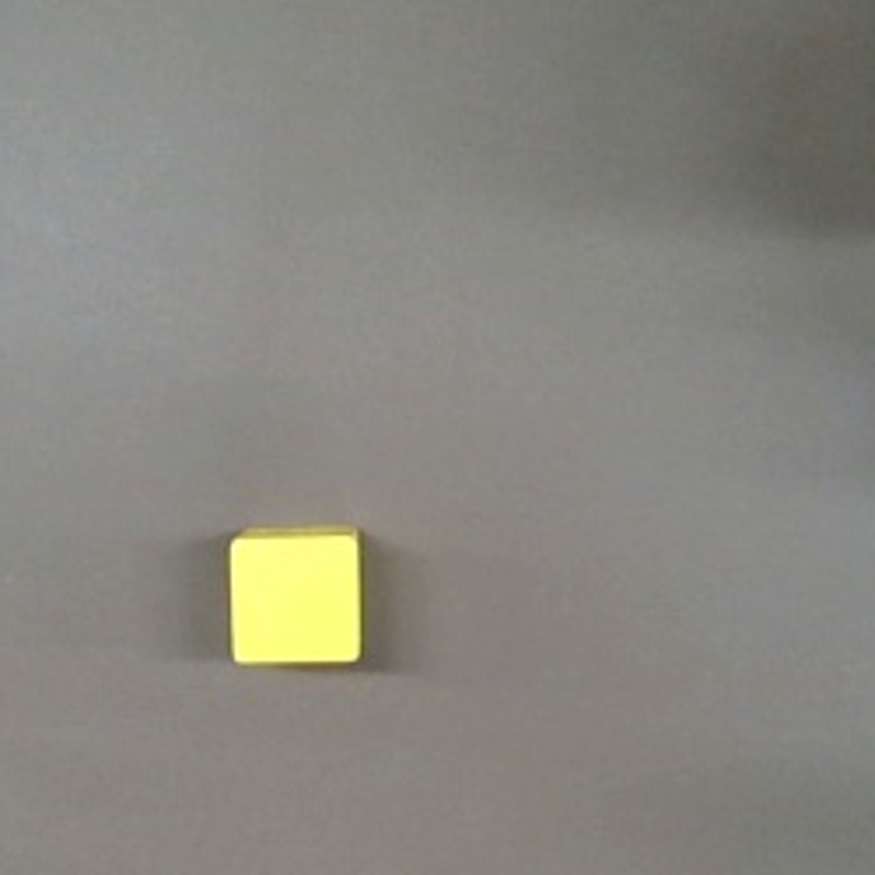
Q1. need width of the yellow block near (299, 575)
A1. 4.9 cm.

